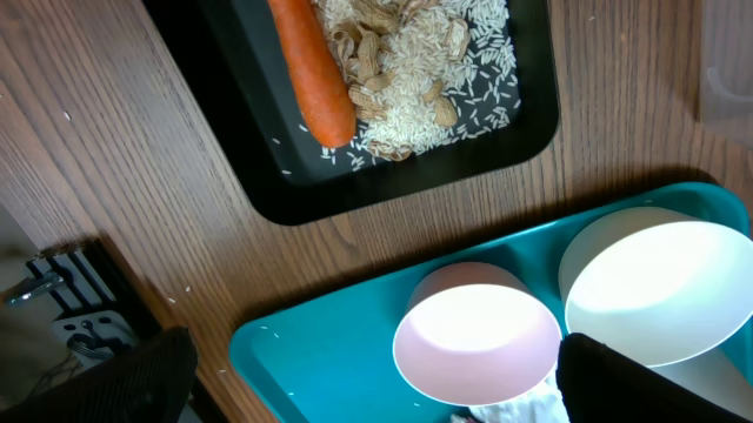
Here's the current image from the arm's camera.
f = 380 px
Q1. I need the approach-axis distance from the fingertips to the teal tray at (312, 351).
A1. Only counting the approach direction, the teal tray at (312, 351) is forward of the fingertip plane by 18.6 cm.

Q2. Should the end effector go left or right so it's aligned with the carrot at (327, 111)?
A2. The side of the gripper that the carrot is on is the left.

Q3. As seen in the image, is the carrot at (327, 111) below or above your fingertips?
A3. In the image, the carrot at (327, 111) is above the fingertips.

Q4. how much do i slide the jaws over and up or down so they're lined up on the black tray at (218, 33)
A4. Relative to where the gripper currently aims, the black tray at (218, 33) lies 9.5 cm to the left and 6.8 cm up.

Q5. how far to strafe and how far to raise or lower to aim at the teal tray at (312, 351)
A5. Aiming the tool tip at the teal tray at (312, 351) without moving forward requires 6.0 cm to the left and 19.6 cm down.

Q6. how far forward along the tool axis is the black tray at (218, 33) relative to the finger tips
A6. Depth-wise, along the approach, the black tray at (218, 33) lies in front of the fingers by 18.0 cm.

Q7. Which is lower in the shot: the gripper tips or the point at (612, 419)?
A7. The point at (612, 419) is lower in the shot.

